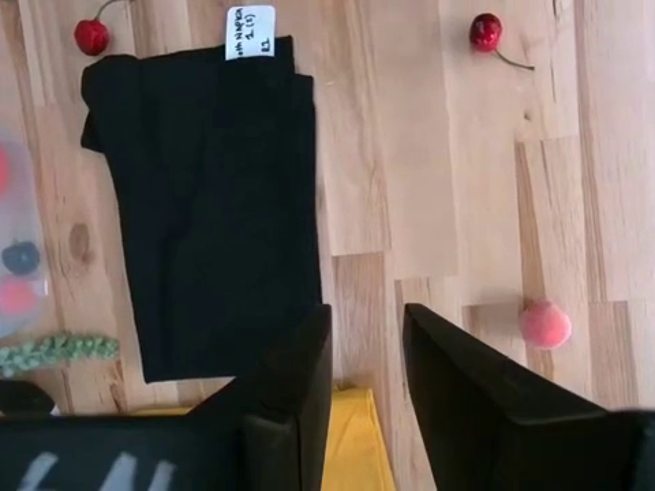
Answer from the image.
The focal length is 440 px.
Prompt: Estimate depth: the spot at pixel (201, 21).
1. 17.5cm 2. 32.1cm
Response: 2.

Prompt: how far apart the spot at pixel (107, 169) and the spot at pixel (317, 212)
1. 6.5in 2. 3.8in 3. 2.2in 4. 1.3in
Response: 1.

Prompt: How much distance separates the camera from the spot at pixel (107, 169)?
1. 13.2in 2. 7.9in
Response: 1.

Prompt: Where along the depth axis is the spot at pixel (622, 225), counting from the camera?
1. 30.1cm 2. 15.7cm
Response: 1.

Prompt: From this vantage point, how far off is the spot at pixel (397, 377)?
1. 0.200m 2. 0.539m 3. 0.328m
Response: 3.

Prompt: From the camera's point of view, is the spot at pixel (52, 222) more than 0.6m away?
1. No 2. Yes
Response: 1.

